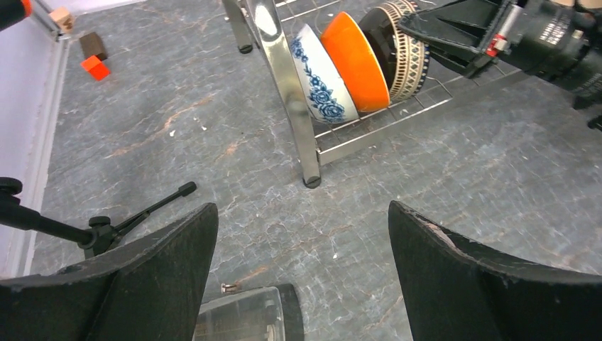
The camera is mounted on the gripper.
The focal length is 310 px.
How far should I advance the hand so its fingertips are level with the dish rack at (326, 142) (centimetres)?

~21.2 centimetres.

I want to know the distance between the gripper fingertips and the orange bowl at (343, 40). (in centimetres)

~21.6 centimetres.

Is the gripper to the left of the dish rack in the image? Return a boolean.

True

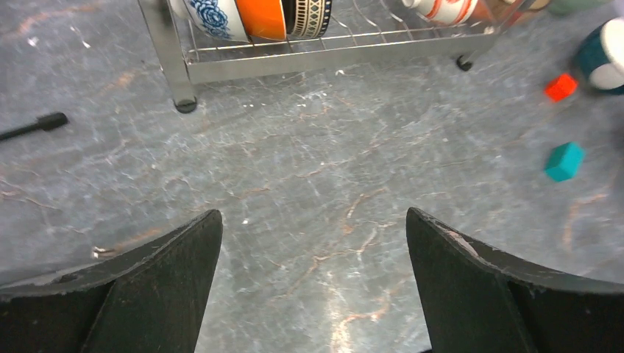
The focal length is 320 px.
How far should I advance the hand so its fingertips are level with the orange bowl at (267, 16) (centimetres)?

~21.0 centimetres.

Is the gripper to the left of the orange bowl in the image? Return a boolean.

False

